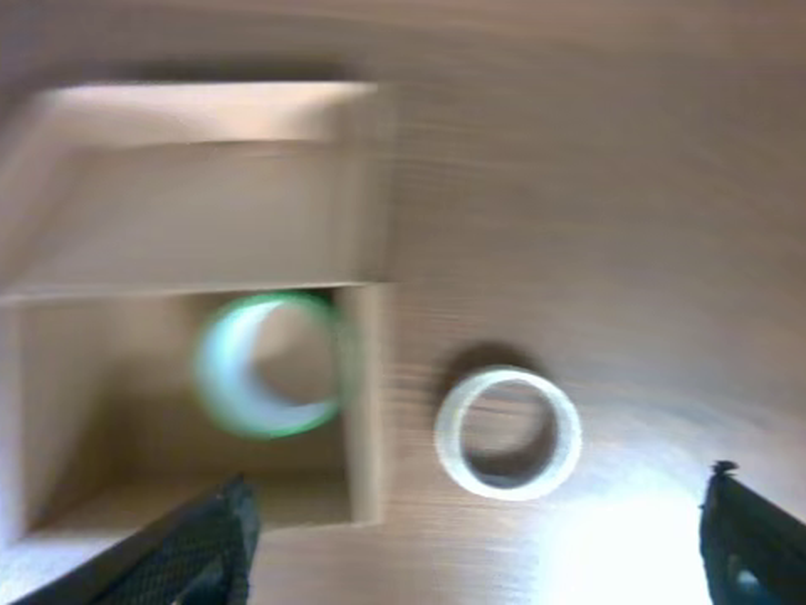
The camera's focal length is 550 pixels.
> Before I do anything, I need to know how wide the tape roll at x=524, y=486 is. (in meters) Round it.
roughly 0.11 meters
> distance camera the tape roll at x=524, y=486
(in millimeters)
I'd say 397 millimeters.
